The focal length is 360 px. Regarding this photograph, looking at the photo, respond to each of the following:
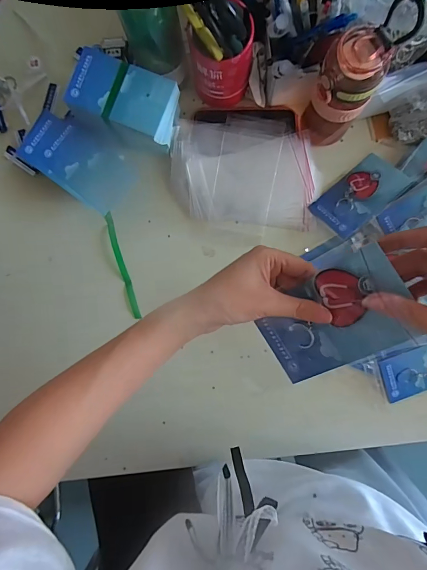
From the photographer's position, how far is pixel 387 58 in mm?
409

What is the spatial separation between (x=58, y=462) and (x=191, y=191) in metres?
0.419

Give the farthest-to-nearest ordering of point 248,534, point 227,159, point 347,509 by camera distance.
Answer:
point 227,159
point 347,509
point 248,534

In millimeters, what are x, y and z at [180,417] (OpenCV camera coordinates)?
(-53, 217, 594)

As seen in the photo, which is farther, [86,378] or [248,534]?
[86,378]

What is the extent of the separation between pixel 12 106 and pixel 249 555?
2.296ft

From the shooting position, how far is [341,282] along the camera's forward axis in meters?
0.298

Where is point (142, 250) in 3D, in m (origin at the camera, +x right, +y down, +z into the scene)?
(-0.117, -0.057, 0.597)

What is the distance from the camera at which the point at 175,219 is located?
59.5 cm

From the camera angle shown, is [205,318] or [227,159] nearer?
[205,318]

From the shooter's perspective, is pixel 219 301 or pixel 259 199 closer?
pixel 219 301

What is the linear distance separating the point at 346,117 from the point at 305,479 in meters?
0.465

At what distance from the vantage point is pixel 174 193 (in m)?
0.585

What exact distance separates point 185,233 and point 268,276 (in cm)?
30.9

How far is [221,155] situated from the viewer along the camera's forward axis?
0.567 metres

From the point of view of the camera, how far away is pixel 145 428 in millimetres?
595

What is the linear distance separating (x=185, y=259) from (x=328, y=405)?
0.331 meters

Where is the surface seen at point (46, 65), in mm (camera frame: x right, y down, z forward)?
(-280, -368, 609)

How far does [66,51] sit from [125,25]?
0.643 feet

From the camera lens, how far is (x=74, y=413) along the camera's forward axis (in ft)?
0.946

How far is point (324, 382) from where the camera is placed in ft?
1.924

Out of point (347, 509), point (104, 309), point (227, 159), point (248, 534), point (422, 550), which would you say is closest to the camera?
point (248, 534)

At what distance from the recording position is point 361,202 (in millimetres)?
559
